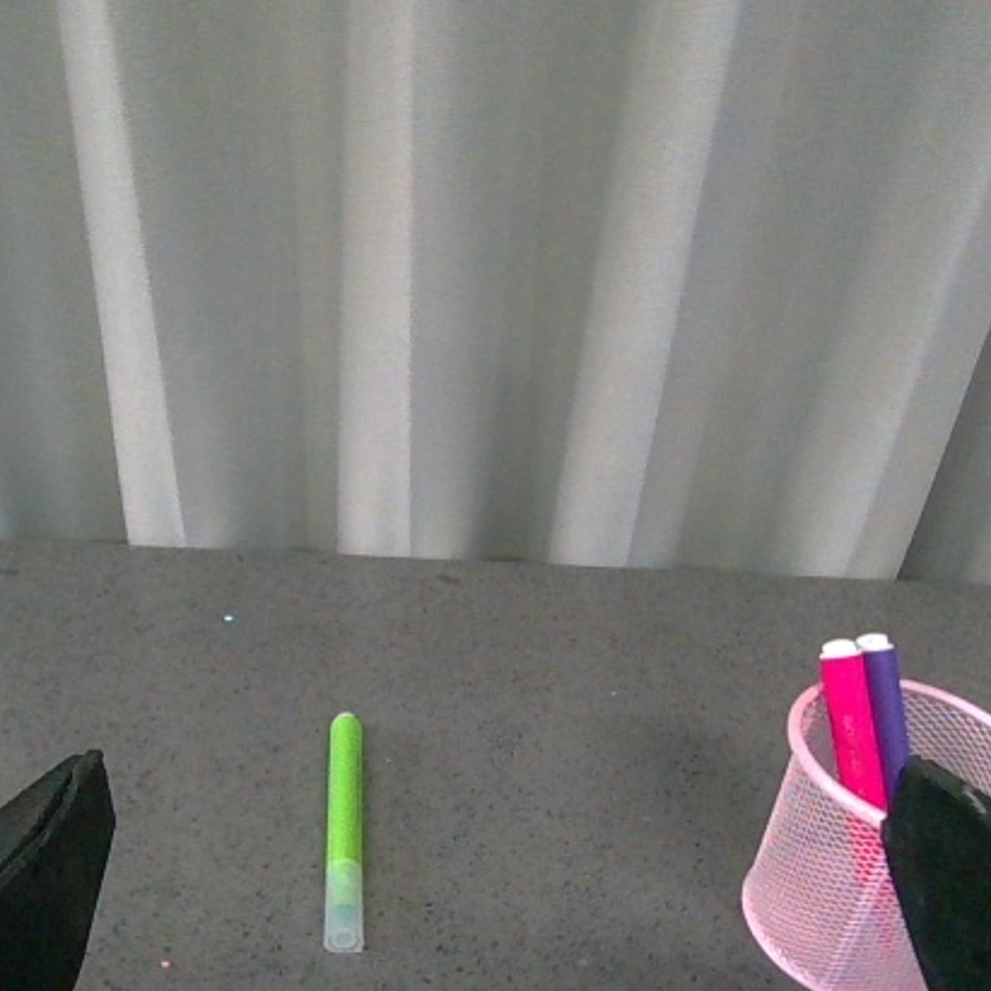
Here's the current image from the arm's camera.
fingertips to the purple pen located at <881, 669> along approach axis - 0.206 metres
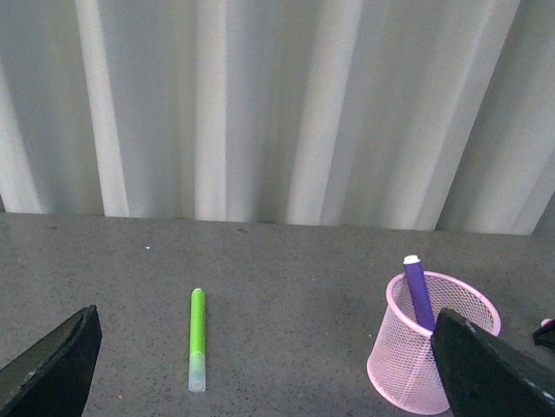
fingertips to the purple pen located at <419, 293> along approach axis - 0.218 metres
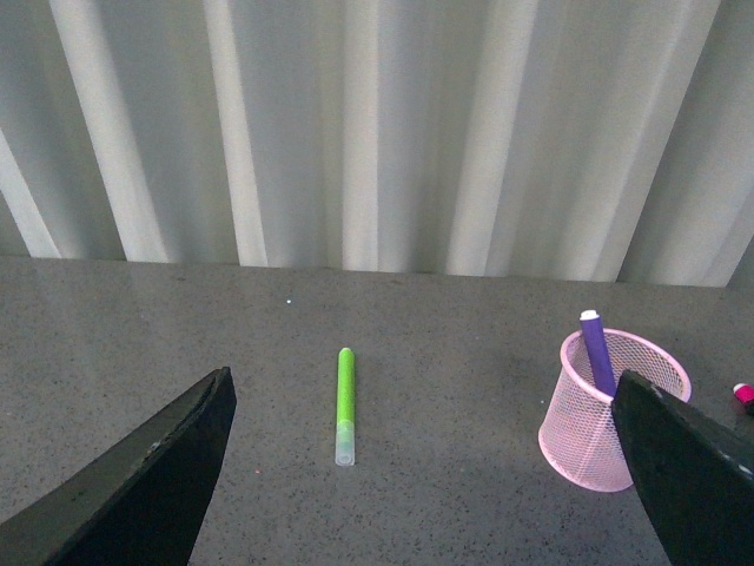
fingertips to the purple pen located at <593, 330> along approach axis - 0.228 metres
